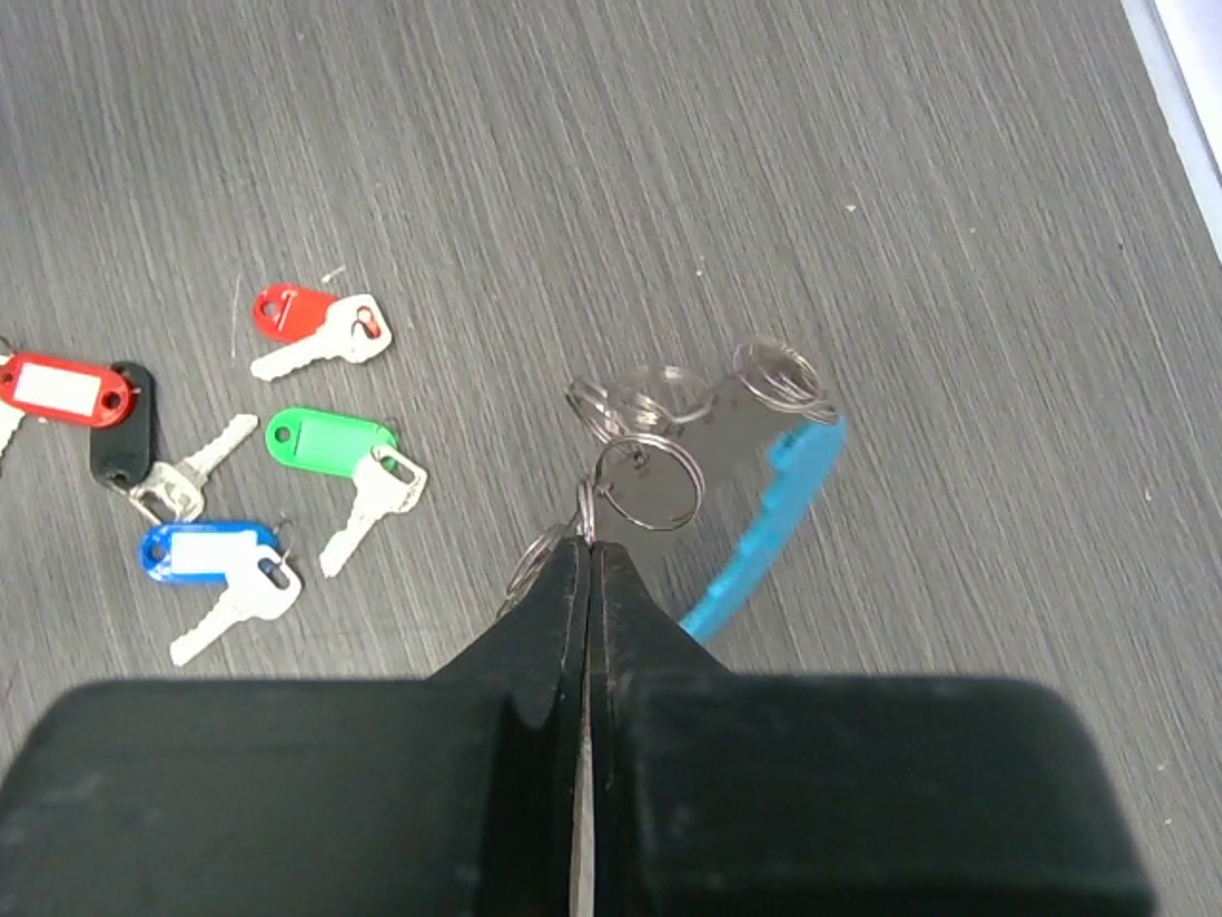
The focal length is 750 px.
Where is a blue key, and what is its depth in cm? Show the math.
Position in the image: (180, 553)
Edge pixels: (209, 522), (209, 583)
Apparent span = 583 - 522 = 61 px
True span ≈ 2.2 cm
Depth = focal length * true span / apparent span = 750 * 2.2 / 61 = 27.0 cm
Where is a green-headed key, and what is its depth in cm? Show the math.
Position in the image: (312, 440)
Edge pixels: (265, 431), (368, 451)
Apparent span = sqrt((368 - 265)^2 + (451 - 431)^2) = 105 px
True span ≈ 3.9 cm
Depth = focal length * true span / apparent span = 750 * 3.9 / 105 = 27.9 cm
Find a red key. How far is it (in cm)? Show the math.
Position in the image: (44, 386)
Edge pixels: (60, 419), (71, 361)
Apparent span = sqrt((71 - 60)^2 + (419 - 361)^2) = 59 px
True span ≈ 2.2 cm
Depth = focal length * true span / apparent span = 750 * 2.2 / 59 = 28.0 cm
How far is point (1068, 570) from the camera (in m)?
0.305
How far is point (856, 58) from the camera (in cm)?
32.1
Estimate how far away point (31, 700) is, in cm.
26.5
